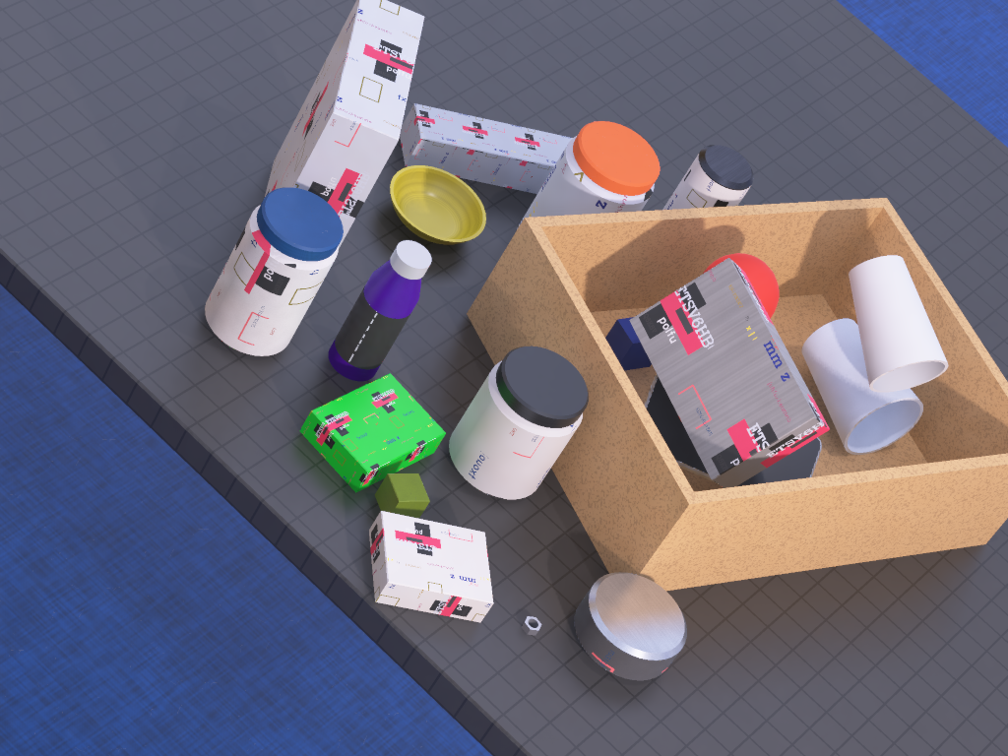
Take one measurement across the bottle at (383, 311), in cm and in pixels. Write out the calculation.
Physical span: about 4.2 cm
Edges: (358, 296), (404, 323)
Apparent span = sqrt((404 - 358)^2 + (323 - 296)^2) = 53 px
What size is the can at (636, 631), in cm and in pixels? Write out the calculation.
Physical span: about 8.4 cm
Edges: (585, 595), (674, 657)
Apparent span = sqrt((674 - 585)^2 + (657 - 595)^2) = 108 px
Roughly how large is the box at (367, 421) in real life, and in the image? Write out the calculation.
Physical span: about 7.3 cm
Edges: (352, 392), (393, 472)
Apparent span = sqrt((393 - 352)^2 + (472 - 392)^2) = 90 px
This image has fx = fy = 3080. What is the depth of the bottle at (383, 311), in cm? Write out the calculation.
Distance from the camera = focal length * physical span / apparent span = 3080 * 4.2 / 53 = 244.1 cm
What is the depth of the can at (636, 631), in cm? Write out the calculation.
Distance from the camera = focal length * physical span / apparent span = 3080 * 8.4 / 108 = 239.6 cm
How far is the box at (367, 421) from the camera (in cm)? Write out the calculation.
Distance from the camera = focal length * physical span / apparent span = 3080 * 7.3 / 90 = 249.8 cm
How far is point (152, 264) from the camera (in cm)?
247.9
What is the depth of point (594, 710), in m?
2.356
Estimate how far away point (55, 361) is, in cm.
363.5
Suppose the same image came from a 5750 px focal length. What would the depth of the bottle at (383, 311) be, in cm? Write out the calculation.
Distance from the camera = focal length * physical span / apparent span = 5750 * 4.2 / 53 = 455.7 cm
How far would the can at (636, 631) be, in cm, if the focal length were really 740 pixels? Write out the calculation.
Distance from the camera = focal length * physical span / apparent span = 740 * 8.4 / 108 = 57.6 cm
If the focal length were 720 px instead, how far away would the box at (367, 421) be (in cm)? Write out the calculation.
Distance from the camera = focal length * physical span / apparent span = 720 * 7.3 / 90 = 58.4 cm
